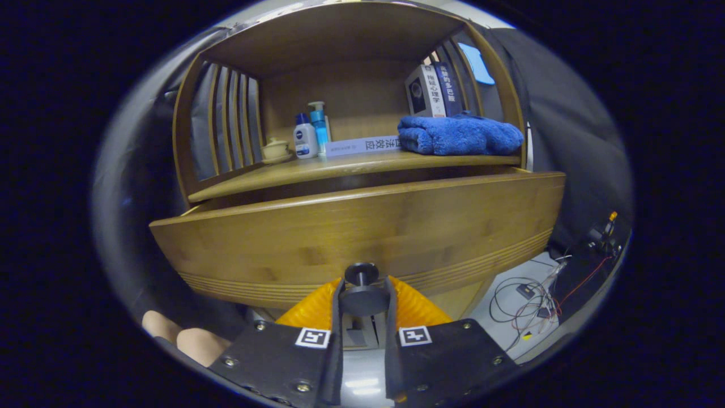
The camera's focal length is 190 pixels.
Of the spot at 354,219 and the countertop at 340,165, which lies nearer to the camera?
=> spot at 354,219
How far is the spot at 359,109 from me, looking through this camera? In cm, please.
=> 46.7
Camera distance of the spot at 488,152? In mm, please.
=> 205
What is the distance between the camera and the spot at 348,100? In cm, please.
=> 45.2
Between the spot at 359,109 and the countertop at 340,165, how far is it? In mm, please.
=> 390
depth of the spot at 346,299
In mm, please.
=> 103
